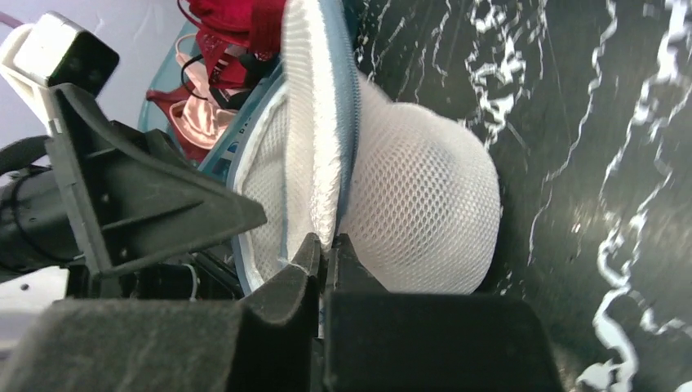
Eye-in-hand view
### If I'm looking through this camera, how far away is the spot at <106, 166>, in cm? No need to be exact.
It's about 18 cm away.

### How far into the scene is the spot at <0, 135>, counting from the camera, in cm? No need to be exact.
Roughly 53 cm from the viewpoint.

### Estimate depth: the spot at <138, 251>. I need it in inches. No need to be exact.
The spot at <138, 251> sits about 7 in away.

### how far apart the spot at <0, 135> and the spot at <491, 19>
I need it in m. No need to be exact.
About 0.69 m.

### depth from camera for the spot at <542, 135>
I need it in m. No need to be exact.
I'd estimate 0.26 m.

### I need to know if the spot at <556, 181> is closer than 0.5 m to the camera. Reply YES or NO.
YES

